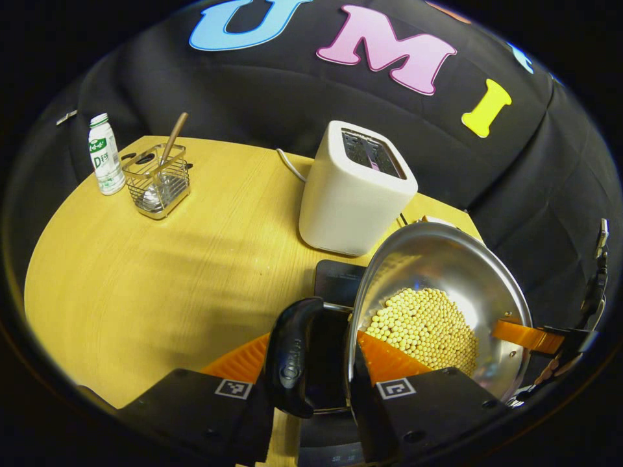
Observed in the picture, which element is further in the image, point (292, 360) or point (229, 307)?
point (229, 307)

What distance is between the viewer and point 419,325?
0.178 meters

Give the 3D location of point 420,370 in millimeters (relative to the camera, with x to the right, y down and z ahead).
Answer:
(53, 75, 69)

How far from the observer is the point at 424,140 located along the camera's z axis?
1.746 ft

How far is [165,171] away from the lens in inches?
9.80

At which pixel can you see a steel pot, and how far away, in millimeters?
[439,259], 217 millimeters

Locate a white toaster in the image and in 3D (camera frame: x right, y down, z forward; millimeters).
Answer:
(354, 189), at (49, -57, 226)

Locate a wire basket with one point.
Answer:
(157, 181)

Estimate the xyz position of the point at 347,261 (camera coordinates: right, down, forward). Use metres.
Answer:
(0.058, 0.052, 0.328)

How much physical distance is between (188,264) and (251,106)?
0.507 m

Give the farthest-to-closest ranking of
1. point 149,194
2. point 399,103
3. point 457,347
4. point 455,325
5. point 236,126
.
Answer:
point 236,126
point 399,103
point 149,194
point 455,325
point 457,347

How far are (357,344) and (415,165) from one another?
69.7cm

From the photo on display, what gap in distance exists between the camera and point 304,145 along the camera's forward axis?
572mm

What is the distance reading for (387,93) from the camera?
424mm

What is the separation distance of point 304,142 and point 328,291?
51.3 cm

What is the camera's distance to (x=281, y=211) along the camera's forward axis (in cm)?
36.6

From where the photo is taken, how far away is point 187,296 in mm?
220

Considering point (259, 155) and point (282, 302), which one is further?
point (259, 155)

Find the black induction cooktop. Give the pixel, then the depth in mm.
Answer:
(341, 282), 238 mm

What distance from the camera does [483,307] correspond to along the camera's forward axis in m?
0.198

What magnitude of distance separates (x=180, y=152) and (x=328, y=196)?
9.59 inches

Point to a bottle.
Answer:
(104, 155)
